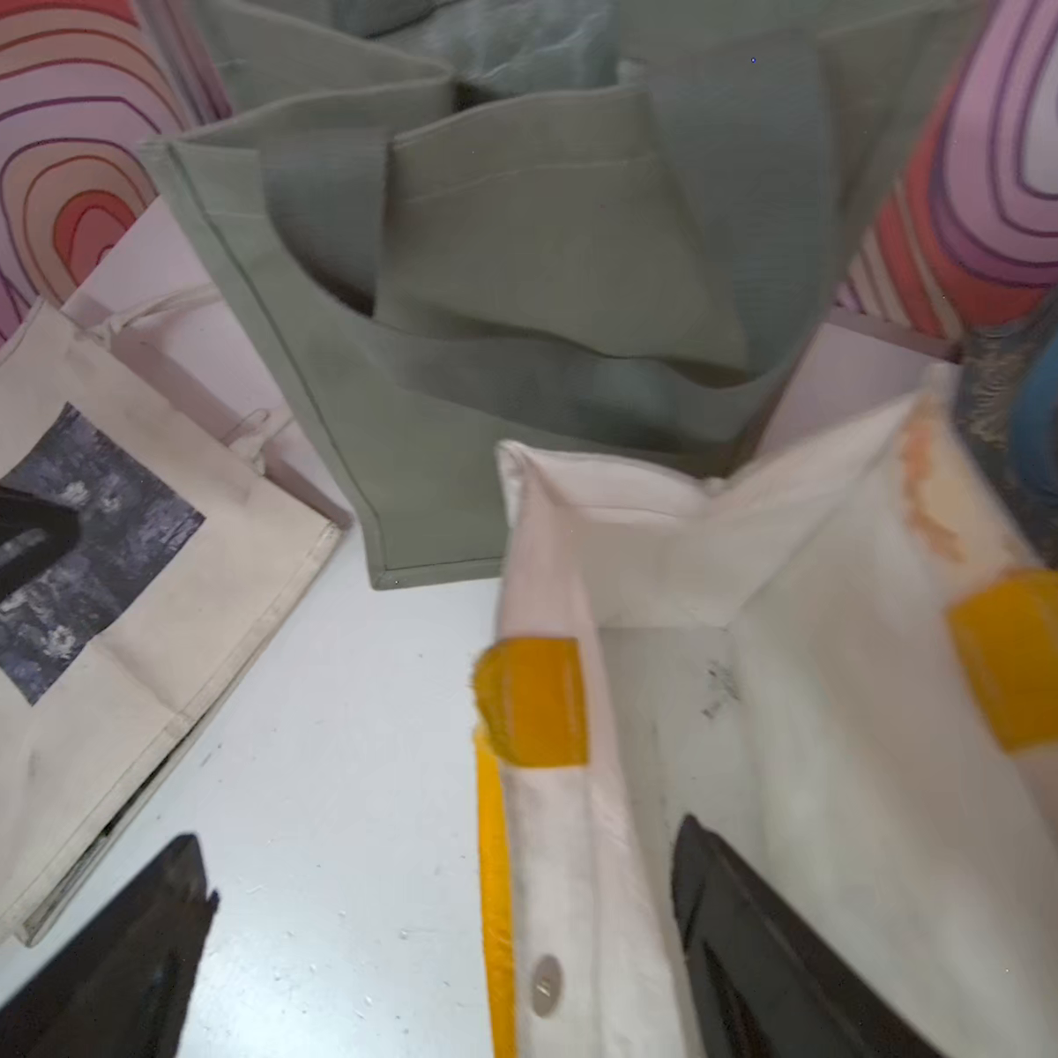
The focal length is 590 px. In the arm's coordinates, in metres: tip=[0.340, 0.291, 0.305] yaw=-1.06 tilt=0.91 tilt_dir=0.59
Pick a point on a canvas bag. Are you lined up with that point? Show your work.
Canvas bag: pixel (5, 755)
Going straight down, the gripper lands at: (505, 841)
Offset right in the picture ≈ -0.327 m
Offset up in the picture ≈ 0.045 m
Picture right, in the arm's axes = (cos(yaw), sin(yaw)) = (cos(-1.06), sin(-1.06)) = (0.489, -0.872)
Picture up, in the arm's axes = (-sin(yaw), cos(yaw)) = (0.872, 0.489)
Move = offset right × picture right + offset up × picture up = -0.327 × (0.489, -0.872) + 0.045 × (0.872, 0.489) = (-0.121, 0.307) m
Target = tip + move = (0.340, 0.291) + (-0.121, 0.307) = (0.219, 0.598) m
Distance to move = √((-0.121)² + 0.307²) = 0.330 m
Lined up (within 0.02 m)? 0.330 ≥ 0.02, so no
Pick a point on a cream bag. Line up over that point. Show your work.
Cream bag: pixel (669, 670)
Going straight down, the gripper lands at: (505, 841)
Offset right in the picture ≈ 0.109 m
Offset up in the picture ≈ 0.092 m
Picture right, in the arm's axes = (cos(yaw), sin(yaw)) = (cos(-1.06), sin(-1.06)) = (0.489, -0.872)
Picture up, in the arm's axes = (-sin(yaw), cos(yaw)) = (0.872, 0.489)
Move = offset right × picture right + offset up × picture up = 0.109 × (0.489, -0.872) + 0.092 × (0.872, 0.489) = (0.134, -0.050) m
Target = tip + move = (0.340, 0.291) + (0.134, -0.050) = (0.474, 0.241) m
Distance to move = √(0.134² + (-0.050)²) = 0.143 m
Lined up to begin with (within 0.02 m)? 0.143 ≥ 0.02, so no
